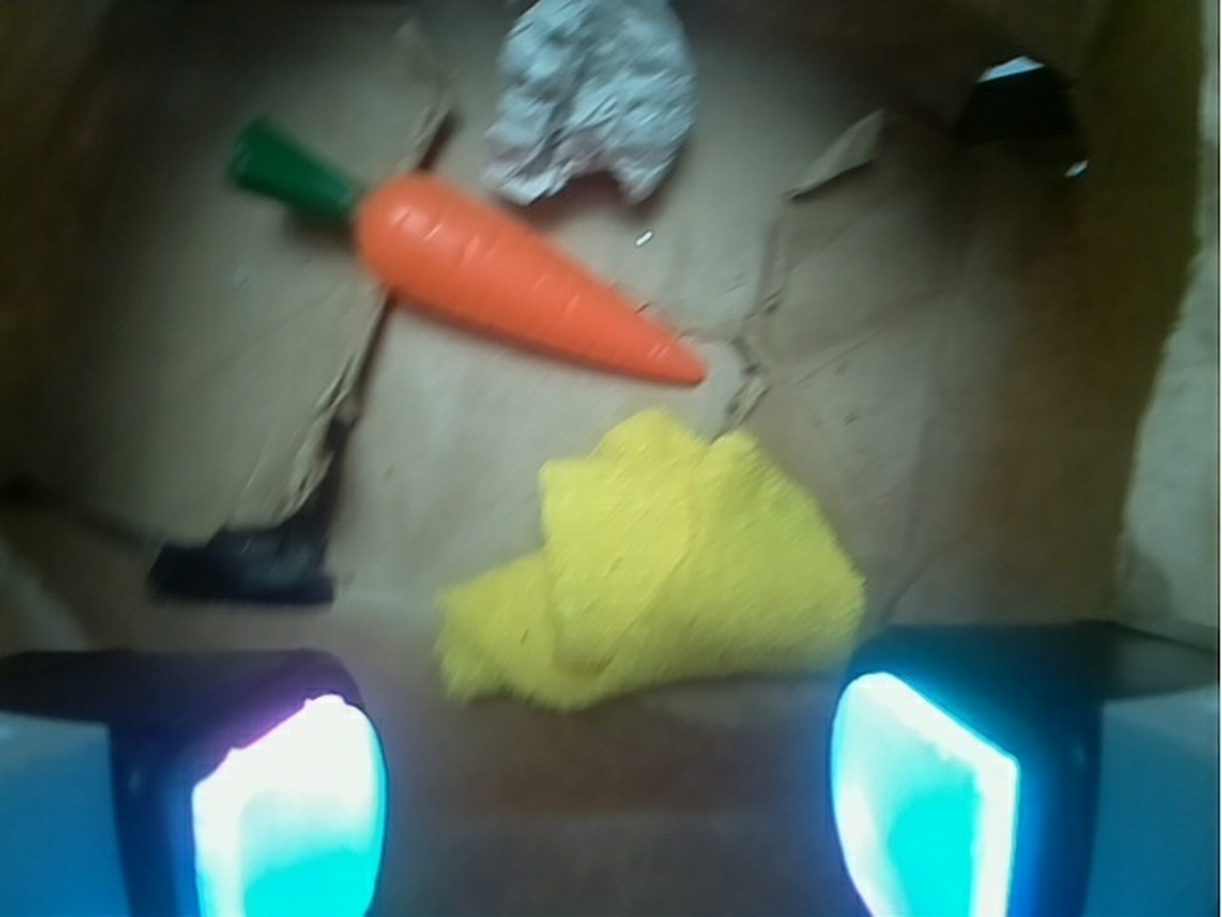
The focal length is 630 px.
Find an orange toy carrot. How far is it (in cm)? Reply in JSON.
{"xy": [518, 277], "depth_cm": 16.3}
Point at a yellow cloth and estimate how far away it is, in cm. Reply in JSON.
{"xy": [659, 570], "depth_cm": 13.9}
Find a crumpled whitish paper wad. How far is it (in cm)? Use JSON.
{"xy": [589, 98], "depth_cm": 14.8}
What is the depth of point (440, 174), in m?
0.18
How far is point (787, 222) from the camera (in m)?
0.18
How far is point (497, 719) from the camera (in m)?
0.17
